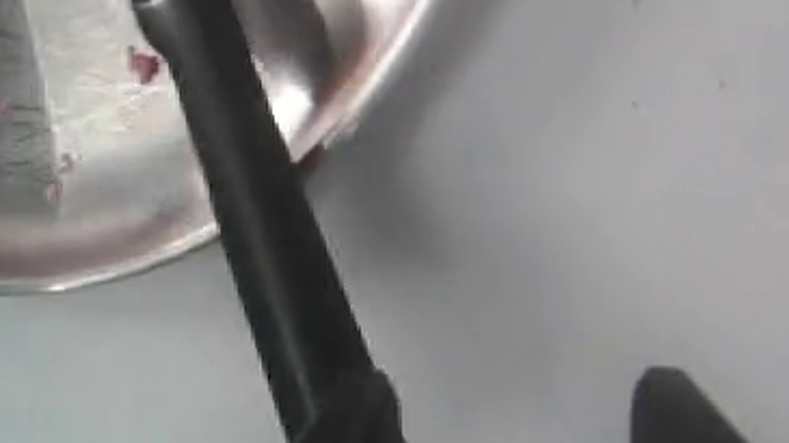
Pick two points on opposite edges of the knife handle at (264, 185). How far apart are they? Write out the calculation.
Physical size: about 1.6 cm
Endpoints: (213, 204), (296, 174)
Apparent size = sqrt((296 - 213)^2 + (204 - 174)^2) = 88 px
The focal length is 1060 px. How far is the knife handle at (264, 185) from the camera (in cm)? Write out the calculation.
Depth = focal length * physical size / apparent size = 1060 * 1.6 / 88 = 19.3 cm
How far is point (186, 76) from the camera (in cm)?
19.5
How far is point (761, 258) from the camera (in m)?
0.221
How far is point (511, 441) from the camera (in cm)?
24.1
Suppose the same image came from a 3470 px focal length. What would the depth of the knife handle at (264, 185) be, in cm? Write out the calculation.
Depth = focal length * physical size / apparent size = 3470 * 1.6 / 88 = 63.1 cm
